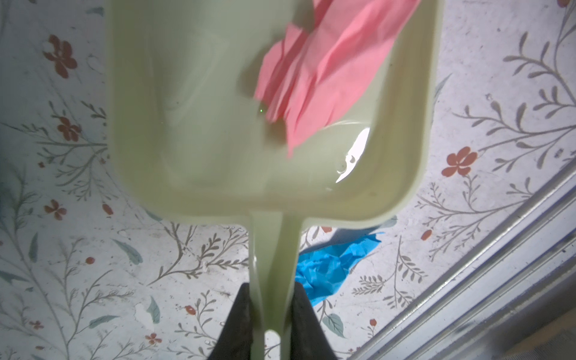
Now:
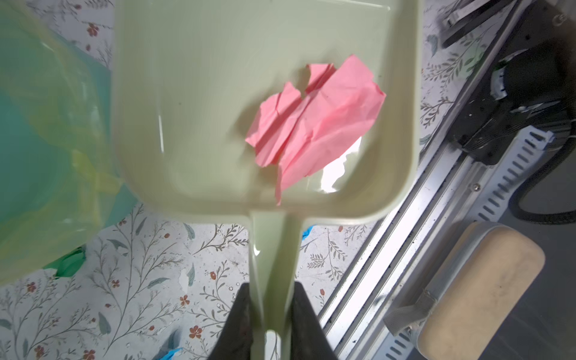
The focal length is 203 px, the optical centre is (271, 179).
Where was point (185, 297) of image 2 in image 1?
[154, 335]
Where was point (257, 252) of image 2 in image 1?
moved
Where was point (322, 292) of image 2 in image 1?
[373, 322]
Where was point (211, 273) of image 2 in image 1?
[187, 307]
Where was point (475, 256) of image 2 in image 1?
out of view
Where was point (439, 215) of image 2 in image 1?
out of view
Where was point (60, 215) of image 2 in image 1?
out of view
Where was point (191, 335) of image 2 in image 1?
out of view
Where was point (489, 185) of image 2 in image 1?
out of view
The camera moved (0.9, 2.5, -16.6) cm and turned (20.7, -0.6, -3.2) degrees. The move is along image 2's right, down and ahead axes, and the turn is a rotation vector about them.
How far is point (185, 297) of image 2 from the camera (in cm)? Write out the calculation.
In image 1: (154, 335)
Lens distortion: small, but non-square pixels can throw off triangulation
Estimated depth ≈ 29.2 cm
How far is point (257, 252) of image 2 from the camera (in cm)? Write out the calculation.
In image 1: it moved, so can't triangulate
Estimated depth ≈ 8.0 cm
